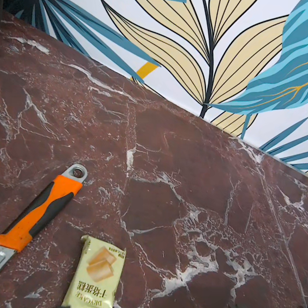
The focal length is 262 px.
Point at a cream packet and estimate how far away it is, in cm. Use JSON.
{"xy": [99, 282], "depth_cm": 25.6}
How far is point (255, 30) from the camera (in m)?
0.42
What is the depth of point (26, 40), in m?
0.39
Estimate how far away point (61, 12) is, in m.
0.41
